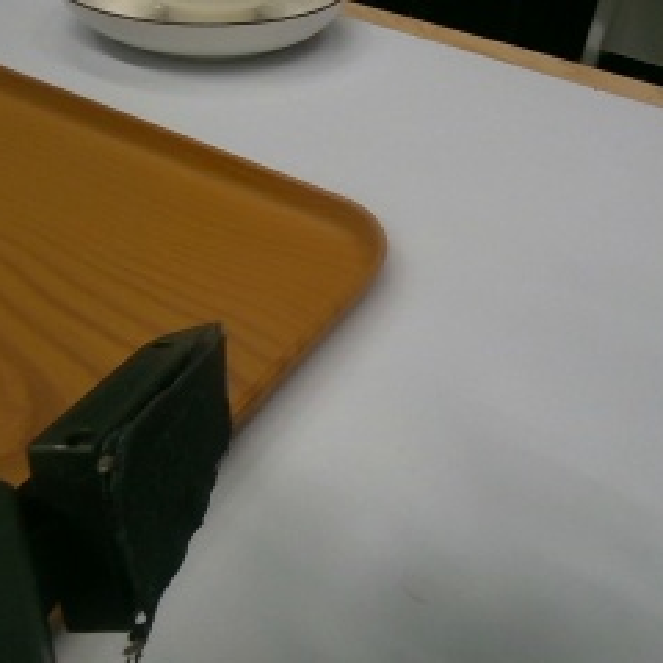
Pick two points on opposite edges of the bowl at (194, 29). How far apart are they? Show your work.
True size ~ 12.8 cm
Edge pixels: (95, 29), (321, 29)
Apparent size = 321 - 95 = 226 px
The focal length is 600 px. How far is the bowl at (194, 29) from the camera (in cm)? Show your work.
Distance from the camera = focal length * true size / apparent size = 600 * 12.8 / 226 = 34.0 cm
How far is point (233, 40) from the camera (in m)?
0.332
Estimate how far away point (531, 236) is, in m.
0.264
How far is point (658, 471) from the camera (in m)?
0.181
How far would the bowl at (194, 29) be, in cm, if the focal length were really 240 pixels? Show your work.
Distance from the camera = focal length * true size / apparent size = 240 * 12.8 / 226 = 13.6 cm
